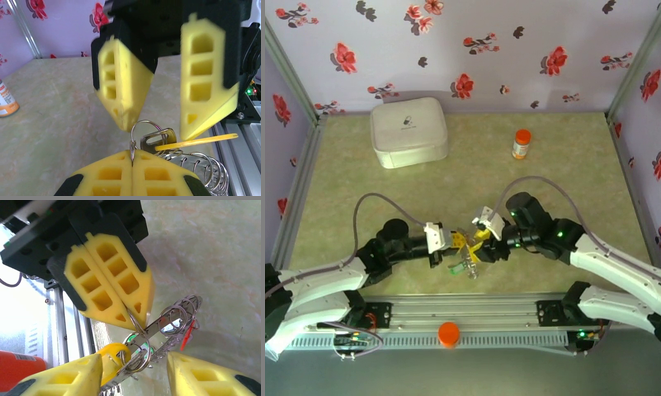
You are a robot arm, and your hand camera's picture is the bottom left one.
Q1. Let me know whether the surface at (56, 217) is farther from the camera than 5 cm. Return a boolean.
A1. true

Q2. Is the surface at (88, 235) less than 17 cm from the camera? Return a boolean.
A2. true

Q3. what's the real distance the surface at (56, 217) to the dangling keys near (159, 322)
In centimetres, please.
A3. 9.4

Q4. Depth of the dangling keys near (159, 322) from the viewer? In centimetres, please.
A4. 11.0

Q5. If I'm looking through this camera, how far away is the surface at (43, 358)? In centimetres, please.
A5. 28.6

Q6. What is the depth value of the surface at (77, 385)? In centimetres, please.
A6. 6.0

